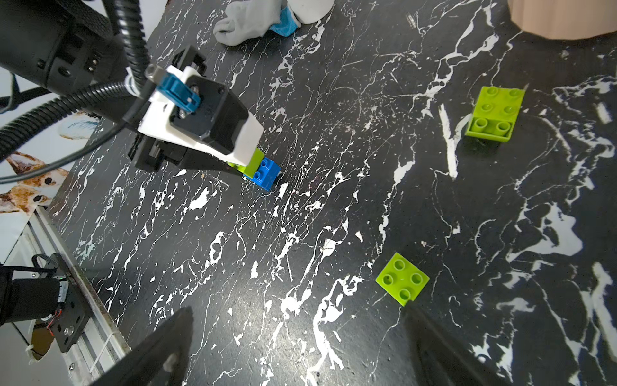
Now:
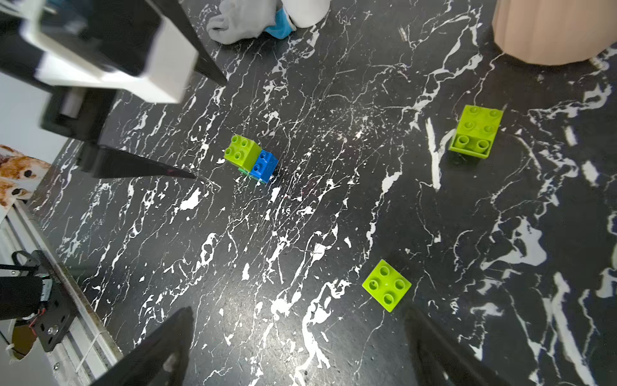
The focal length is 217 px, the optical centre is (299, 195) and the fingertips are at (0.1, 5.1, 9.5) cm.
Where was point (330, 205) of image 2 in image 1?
[340, 199]
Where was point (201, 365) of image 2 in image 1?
[211, 366]
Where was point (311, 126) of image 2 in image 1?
[319, 120]
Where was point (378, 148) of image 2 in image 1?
[388, 138]
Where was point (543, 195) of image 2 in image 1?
[575, 178]
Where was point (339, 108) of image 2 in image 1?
[347, 100]
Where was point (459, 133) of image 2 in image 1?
[476, 116]
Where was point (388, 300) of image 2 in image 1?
[405, 295]
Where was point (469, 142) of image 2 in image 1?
[488, 125]
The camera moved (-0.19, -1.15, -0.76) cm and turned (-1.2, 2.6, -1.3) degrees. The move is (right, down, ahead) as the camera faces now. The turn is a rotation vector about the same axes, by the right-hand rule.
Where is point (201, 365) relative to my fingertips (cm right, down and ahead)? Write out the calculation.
Match in image 1: (211, 366)
Lens distortion: small
With the camera's turn undone = (211, 366) rotated by (1.2, -2.6, 1.3) degrees = (197, 360)
Parallax in y = 360 - 365 = -5 px, too small to triangulate
Depth by eye ~ 26.4 cm
Right of the camera ~ -12.0 cm
Down from the camera ~ 19.3 cm
From the fingertips = (right, down, depth) - fingertips = (-12.0, 19.3, 26.4) - (0.1, 5.1, 9.5) = (-12.1, 14.2, 16.9) cm
If I closed now, would that point be between the fingertips? no
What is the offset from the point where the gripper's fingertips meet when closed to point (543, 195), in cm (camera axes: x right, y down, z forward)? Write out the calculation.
Match in image 1: (575, 178)
Lens distortion: small, but non-square pixels can throw off triangulation
Depth by eye ~ 19.7 cm
Right of the camera = (x - centre x) * depth / focal length = (543 - 299) * 19.7 / 217 = 22.2 cm
Down from the camera = (y - centre y) * depth / focal length = (195 - 195) * 19.7 / 217 = 0.0 cm
From the fingertips = (right, down, depth) - fingertips = (22.2, 0.0, 19.7) - (0.1, 5.1, 9.5) = (22.1, -5.1, 10.2) cm
If I closed now, would that point be between the fingertips? no
